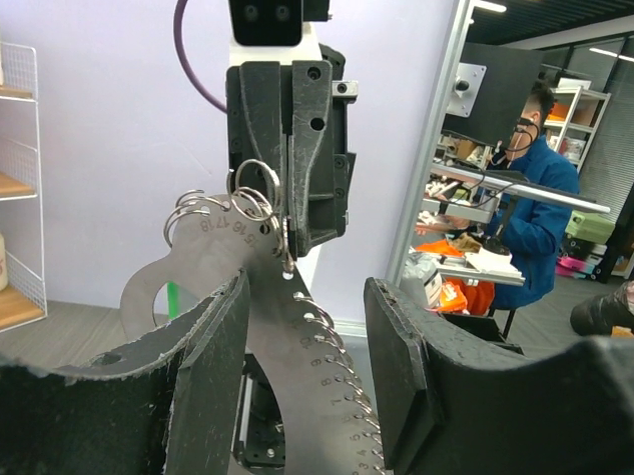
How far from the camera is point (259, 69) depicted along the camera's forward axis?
0.212 metres

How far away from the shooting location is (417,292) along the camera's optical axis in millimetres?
915

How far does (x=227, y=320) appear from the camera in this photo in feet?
0.346

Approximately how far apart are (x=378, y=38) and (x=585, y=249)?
443.8 centimetres

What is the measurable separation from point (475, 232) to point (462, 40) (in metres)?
1.131

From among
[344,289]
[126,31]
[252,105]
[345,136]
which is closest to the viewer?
[252,105]

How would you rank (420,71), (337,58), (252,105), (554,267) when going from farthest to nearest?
(554,267) → (420,71) → (337,58) → (252,105)

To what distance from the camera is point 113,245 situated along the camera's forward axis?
81.2 centimetres

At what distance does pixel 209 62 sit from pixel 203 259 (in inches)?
26.60

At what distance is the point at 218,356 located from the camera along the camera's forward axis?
0.095 metres

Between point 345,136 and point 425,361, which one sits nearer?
point 425,361

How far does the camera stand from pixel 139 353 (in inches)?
3.01

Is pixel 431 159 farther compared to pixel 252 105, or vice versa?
pixel 431 159

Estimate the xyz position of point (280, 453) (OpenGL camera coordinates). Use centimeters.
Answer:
(-5.0, -30.3, -54.5)

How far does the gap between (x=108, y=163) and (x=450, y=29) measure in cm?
70.2

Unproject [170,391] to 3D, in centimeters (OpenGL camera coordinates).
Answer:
(-2.4, -2.5, -6.3)

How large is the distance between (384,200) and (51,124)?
661 mm

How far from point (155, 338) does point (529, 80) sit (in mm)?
962

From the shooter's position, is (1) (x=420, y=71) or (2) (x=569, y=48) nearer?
(1) (x=420, y=71)

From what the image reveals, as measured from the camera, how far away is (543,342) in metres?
2.730

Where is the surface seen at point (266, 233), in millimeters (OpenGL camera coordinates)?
(-19, 2, -150)

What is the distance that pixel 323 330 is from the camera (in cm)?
15.0

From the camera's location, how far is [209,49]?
2.338 feet
